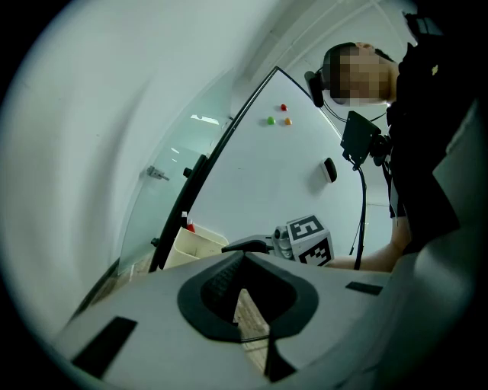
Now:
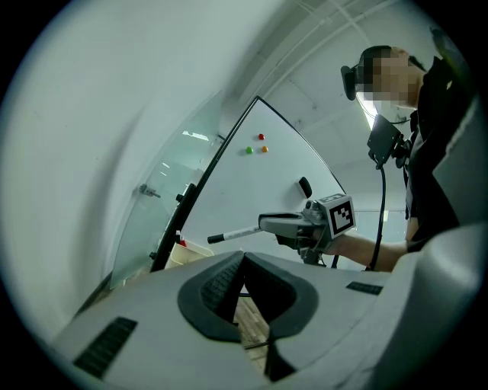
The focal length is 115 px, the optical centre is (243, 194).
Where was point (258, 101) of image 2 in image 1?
[278, 72]
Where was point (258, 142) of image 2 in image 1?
[280, 112]
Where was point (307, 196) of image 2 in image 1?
[332, 179]
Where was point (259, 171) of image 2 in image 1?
[282, 146]
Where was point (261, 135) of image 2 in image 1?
[283, 105]
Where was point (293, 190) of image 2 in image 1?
[318, 172]
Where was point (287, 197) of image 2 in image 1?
[311, 179]
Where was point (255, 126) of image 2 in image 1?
[276, 96]
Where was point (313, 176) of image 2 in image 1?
[337, 159]
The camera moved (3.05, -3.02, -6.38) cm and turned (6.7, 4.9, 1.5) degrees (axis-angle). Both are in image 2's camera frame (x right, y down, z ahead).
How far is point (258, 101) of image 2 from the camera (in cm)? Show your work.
Match in image 1: (278, 72)
Lens distortion: too large to triangulate
Depth by eye ≈ 49.3 cm
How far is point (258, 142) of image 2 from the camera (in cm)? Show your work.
Match in image 1: (280, 112)
Lens distortion: too large to triangulate
Depth by eye ≈ 46.0 cm
